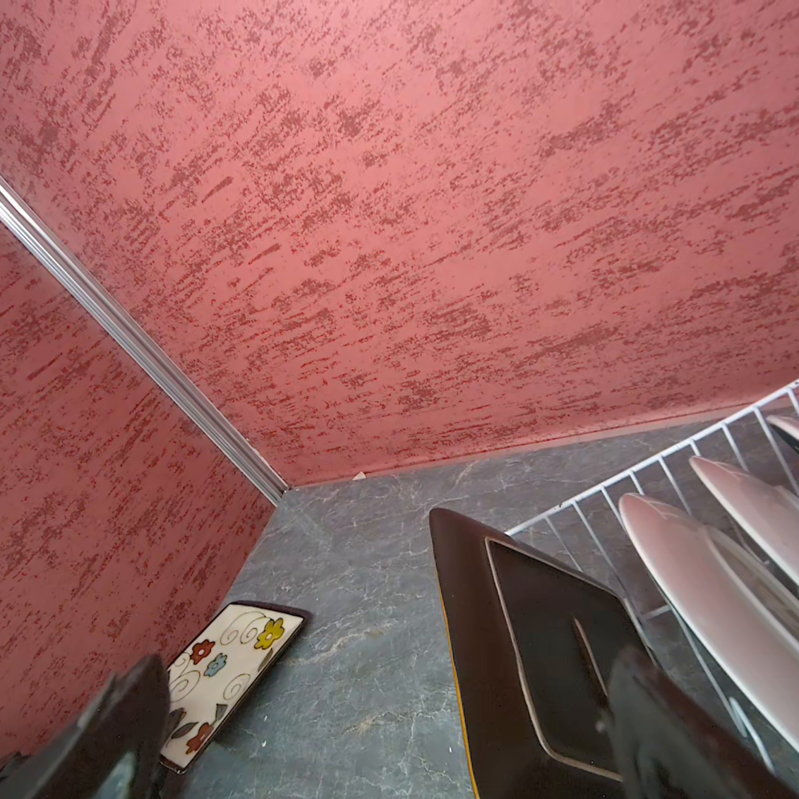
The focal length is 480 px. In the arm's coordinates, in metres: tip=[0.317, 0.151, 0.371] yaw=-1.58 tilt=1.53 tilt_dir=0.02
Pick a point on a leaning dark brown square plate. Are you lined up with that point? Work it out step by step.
Leaning dark brown square plate: pixel (533, 661)
Where the gripper would land, going straight down: below the picture
Offset right in the picture ≈ -0.014 m
Offset up in the picture ≈ 0.114 m
Picture right, in the arm's axes = (cos(yaw), sin(yaw)) = (cos(-1.58), sin(-1.58)) = (-0.009, -1.000)
Picture up, in the arm's axes = (-sin(yaw), cos(yaw)) = (1.000, -0.009)
Move = offset right × picture right + offset up × picture up = -0.014 × (-0.009, -1.000) + 0.114 × (1.000, -0.009) = (0.114, 0.013) m
Target = tip + move = (0.317, 0.151) + (0.114, 0.013) = (0.431, 0.164) m
Length of the move = √(0.114² + 0.013²) = 0.115 m
Lined up (within 0.02 m)? 0.115 ≥ 0.02, so no
